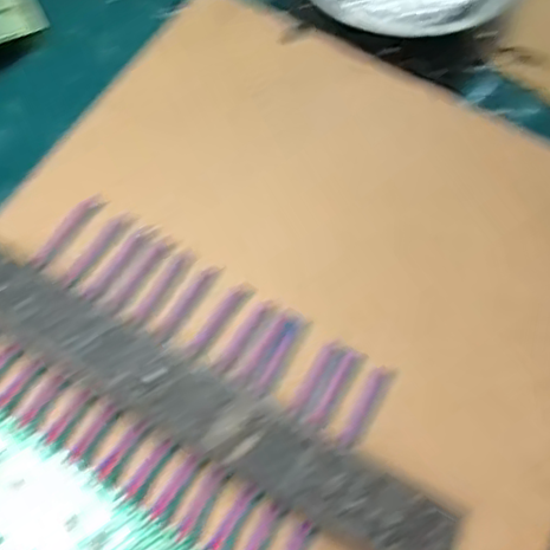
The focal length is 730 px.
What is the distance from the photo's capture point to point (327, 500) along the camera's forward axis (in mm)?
266

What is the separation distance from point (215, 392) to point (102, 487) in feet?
0.177

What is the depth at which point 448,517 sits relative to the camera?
0.271m

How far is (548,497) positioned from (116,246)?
198mm

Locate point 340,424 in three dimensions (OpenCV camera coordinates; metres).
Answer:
(0.024, 0.056, 0.285)

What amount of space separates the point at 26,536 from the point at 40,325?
7.4cm

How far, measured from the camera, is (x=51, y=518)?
263mm

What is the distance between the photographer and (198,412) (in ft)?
0.890

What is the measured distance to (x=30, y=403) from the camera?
0.278 metres

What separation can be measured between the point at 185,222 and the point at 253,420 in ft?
0.330

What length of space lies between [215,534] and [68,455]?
2.41 inches

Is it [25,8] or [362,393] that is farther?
[25,8]

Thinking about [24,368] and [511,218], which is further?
[511,218]

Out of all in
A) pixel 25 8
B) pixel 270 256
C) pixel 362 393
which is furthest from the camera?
pixel 25 8

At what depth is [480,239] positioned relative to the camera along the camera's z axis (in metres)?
0.332

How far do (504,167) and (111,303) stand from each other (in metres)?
0.189

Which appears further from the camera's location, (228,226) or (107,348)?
(228,226)

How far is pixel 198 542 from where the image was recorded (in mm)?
268

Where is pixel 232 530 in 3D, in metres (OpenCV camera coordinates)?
(-0.016, 0.092, 0.271)

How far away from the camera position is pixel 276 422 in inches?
10.71

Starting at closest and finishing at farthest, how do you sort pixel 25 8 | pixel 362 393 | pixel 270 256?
1. pixel 362 393
2. pixel 270 256
3. pixel 25 8

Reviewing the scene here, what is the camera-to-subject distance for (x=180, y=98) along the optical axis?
0.354 metres

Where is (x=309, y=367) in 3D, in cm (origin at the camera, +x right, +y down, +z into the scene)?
(1.3, 3.6, 29.7)
